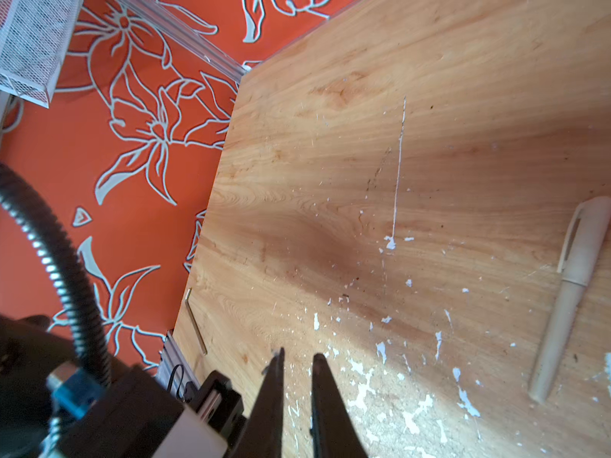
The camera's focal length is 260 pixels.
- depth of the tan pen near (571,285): 18.2 cm
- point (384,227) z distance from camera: 30.4 cm
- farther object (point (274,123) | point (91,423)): Point (274,123)
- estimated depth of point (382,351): 27.5 cm
